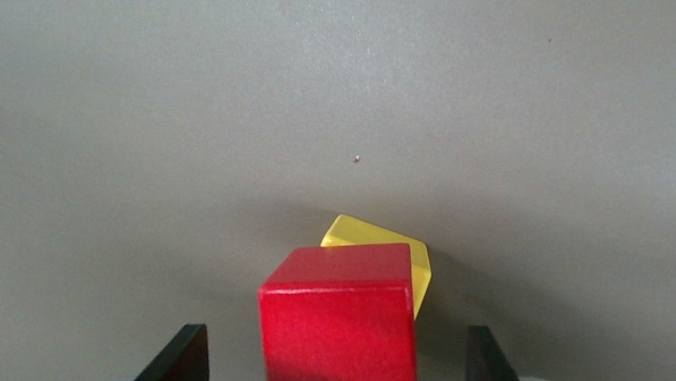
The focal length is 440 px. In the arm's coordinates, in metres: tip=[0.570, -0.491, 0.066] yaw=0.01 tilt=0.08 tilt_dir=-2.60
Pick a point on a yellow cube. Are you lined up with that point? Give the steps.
Yellow cube: pixel (348, 231)
Spot straight below the gripper: (338, 335)
Gap right in the picture ≈ -0.002 m
Gap up in the picture ≈ 0.026 m
Picture right, in the arm's axes = (cos(yaw), sin(yaw)) = (cos(0.01), sin(0.01)) = (1.000, 0.010)
Picture up, in the arm's axes = (-sin(yaw), cos(yaw)) = (-0.010, 1.000)
Move = gap right * picture right + gap up * picture up = -0.002 * (1.000, 0.010) + 0.026 * (-0.010, 1.000) = (-0.002, 0.026) m
New position = tip + move = (0.570, -0.491) + (-0.002, 0.026) = (0.568, -0.465) m
Length of the move = sqrt((-0.002)^2 + 0.026^2) = 0.026 m
Lined up (within 0.02 m)? 0.026 >= 0.02, so no
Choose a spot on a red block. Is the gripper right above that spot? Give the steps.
Red block: pixel (335, 305)
Spot straight below the gripper: (338, 335)
Gap right in the picture ≈ 0.002 m
Gap up in the picture ≈ 0.021 m
Picture right, in the arm's axes = (cos(yaw), sin(yaw)) = (cos(0.01), sin(0.01)) = (1.000, 0.010)
Picture up, in the arm's axes = (-sin(yaw), cos(yaw)) = (-0.010, 1.000)
Move = gap right * picture right + gap up * picture up = 0.002 * (1.000, 0.010) + 0.021 * (-0.010, 1.000) = (0.002, 0.021) m
New position = tip + move = (0.570, -0.491) + (0.002, 0.021) = (0.572, -0.470) m
Length of the move = sqrt(0.002^2 + 0.021^2) = 0.021 m
Lined up (within 0.02 m)? 0.021 >= 0.02, so no
